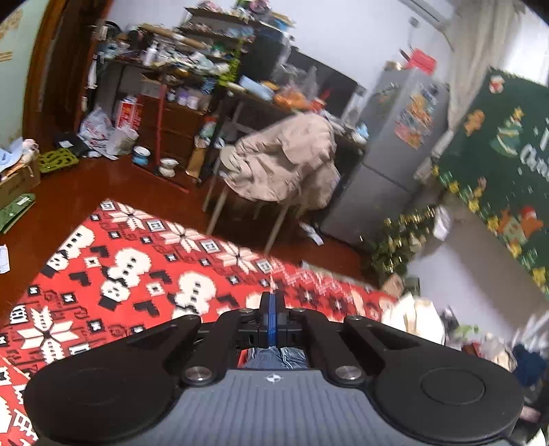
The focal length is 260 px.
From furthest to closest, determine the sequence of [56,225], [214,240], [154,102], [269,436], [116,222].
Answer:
[154,102]
[56,225]
[214,240]
[116,222]
[269,436]

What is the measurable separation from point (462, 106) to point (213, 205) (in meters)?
1.84

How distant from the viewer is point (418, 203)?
1.64 m

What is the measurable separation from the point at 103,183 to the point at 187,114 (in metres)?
0.74

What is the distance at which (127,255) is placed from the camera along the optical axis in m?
0.42

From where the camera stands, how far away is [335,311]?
1.828 feet

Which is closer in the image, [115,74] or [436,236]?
[436,236]

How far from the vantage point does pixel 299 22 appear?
1.43 meters

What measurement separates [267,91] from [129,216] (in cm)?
128.9

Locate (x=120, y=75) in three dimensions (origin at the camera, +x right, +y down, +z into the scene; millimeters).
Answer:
(-1400, -1489, 1644)

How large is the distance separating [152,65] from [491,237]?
7.991 feet

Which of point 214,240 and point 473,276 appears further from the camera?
point 473,276

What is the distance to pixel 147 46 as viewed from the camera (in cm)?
136.5

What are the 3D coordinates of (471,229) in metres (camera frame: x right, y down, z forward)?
(1.166, -0.065, 1.183)

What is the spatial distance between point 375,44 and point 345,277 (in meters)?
1.88

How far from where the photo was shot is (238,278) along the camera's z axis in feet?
1.69

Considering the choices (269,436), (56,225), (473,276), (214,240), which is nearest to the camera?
(269,436)

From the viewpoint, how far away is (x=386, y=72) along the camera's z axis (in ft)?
5.20

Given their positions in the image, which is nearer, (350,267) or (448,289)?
(448,289)

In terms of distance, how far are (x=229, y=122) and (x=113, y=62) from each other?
1.36 meters

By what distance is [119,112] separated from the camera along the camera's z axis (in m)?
1.60

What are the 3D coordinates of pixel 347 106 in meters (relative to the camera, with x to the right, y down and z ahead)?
(0.606, -1.110, 1.866)

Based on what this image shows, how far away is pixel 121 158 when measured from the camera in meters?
1.64
